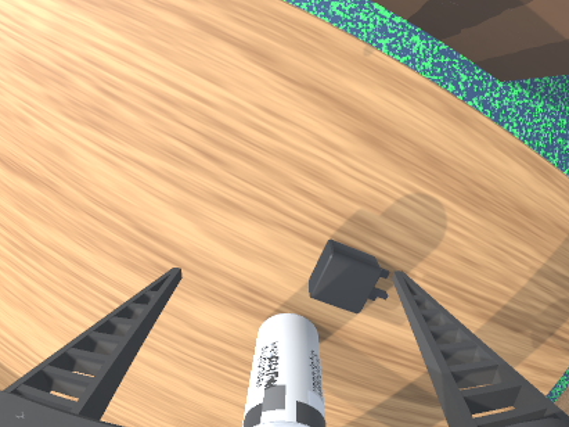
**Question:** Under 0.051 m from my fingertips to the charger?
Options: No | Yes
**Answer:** No

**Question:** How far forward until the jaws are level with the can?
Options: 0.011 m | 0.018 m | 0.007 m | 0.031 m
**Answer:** 0.031 m

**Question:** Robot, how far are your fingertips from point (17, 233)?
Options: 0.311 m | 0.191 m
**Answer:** 0.311 m

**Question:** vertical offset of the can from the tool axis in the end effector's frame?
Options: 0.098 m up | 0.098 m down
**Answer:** 0.098 m down

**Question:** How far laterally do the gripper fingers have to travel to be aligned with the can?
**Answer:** 0.005 m to the left

